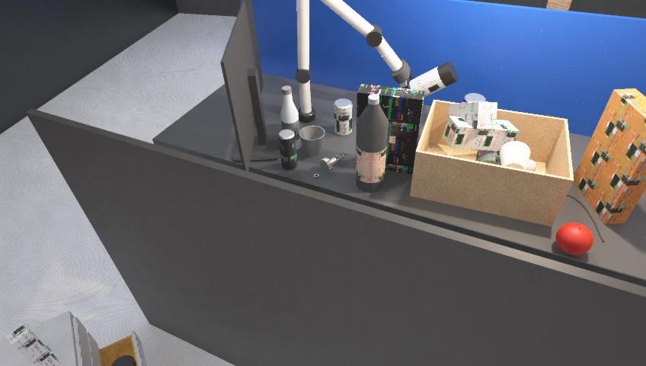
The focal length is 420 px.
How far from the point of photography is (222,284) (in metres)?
1.268

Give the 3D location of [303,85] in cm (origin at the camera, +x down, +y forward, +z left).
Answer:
(-35.7, 151.9, 7.1)

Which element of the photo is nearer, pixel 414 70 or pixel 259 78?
pixel 259 78

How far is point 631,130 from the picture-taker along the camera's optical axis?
104.1 centimetres

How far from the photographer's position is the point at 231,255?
3.709 feet

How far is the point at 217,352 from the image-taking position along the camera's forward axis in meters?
1.689

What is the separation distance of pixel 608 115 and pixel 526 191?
30.2 cm

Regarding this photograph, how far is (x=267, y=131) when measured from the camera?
155.8 centimetres

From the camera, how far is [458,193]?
47.53 inches

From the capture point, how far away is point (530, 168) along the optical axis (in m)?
1.298

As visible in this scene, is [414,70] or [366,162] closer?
[366,162]

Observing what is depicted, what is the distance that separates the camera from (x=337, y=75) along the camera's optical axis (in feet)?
6.127

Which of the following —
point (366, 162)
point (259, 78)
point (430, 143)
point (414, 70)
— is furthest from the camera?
point (414, 70)

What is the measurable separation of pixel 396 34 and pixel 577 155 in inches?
30.93

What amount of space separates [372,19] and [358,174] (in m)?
0.720

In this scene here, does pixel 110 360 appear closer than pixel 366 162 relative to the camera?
No

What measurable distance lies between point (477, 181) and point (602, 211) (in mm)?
365

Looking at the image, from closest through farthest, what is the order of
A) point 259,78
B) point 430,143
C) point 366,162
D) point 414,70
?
point 366,162 < point 430,143 < point 259,78 < point 414,70

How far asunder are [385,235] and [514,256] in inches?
9.07

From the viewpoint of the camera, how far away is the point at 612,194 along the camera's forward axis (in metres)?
1.121

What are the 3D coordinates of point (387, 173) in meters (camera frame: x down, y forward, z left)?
(-0.031, 1.364, -0.211)

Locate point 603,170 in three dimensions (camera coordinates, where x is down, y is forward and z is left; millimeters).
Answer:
(-35, 1153, -778)

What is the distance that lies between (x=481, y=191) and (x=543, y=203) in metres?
0.160
